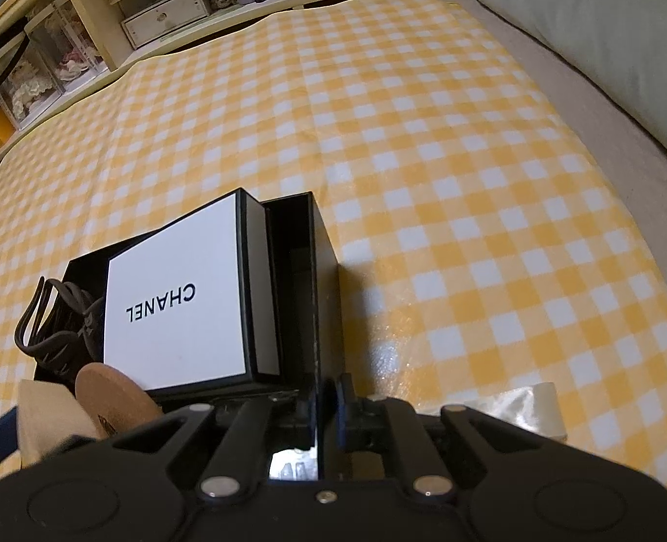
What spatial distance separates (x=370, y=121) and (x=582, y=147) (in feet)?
0.636

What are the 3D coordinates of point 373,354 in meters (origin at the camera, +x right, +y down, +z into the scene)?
(0.023, 0.047, 0.199)

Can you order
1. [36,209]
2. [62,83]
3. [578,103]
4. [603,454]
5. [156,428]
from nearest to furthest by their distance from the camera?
[156,428] → [603,454] → [578,103] → [36,209] → [62,83]

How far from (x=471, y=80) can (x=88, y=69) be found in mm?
704

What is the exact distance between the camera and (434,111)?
0.979 ft

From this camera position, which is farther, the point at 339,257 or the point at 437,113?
the point at 437,113

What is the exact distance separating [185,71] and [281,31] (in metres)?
0.152

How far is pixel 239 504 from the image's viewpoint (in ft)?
0.155

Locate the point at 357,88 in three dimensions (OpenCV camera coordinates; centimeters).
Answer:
(2.5, -18.5, 33.4)

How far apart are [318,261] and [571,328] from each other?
15.4 centimetres

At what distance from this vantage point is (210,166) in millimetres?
321

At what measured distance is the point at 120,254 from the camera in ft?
0.601

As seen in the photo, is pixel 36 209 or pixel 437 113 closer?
pixel 437 113

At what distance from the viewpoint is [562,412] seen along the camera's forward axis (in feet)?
0.508

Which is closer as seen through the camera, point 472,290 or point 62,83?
point 472,290

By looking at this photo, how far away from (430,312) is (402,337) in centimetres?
2.2

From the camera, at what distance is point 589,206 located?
0.718 feet

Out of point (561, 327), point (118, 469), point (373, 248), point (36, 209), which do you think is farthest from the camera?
point (36, 209)

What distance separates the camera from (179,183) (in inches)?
12.66

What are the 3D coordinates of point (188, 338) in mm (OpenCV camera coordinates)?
(-64, 29, 149)

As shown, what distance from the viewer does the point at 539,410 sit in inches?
6.27

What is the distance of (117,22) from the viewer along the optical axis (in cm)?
48.7

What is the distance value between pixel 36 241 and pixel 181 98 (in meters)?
0.263
